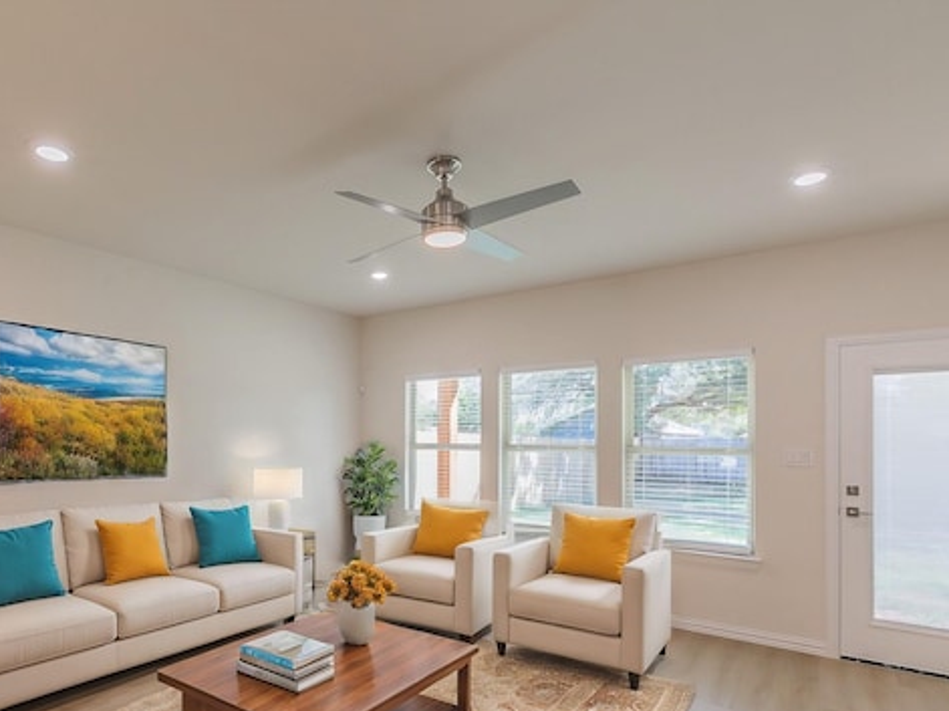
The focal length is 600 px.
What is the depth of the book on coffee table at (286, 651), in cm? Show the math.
Edges: (245, 643), (329, 657)
Actual size ~ 35.2 cm
Apparent size = sqrt((329 - 245)**2 + (657 - 643)**2) = 85 px
Depth = focal length * actual size / apparent size = 600 * 35.2 / 85 = 248.5 cm
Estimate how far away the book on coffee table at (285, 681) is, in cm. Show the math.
Edges: (237, 671), (334, 674)
Actual size ~ 39.3 cm
Apparent size = sqrt((334 - 237)**2 + (674 - 671)**2) = 97 px
Depth = focal length * actual size / apparent size = 600 * 39.3 / 97 = 243.1 cm
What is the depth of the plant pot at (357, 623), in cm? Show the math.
Edges: (349, 602), (349, 645)
Actual size ~ 20.3 cm
Apparent size = 645 - 602 = 43 px
Depth = focal length * actual size / apparent size = 600 * 20.3 / 43 = 283.3 cm
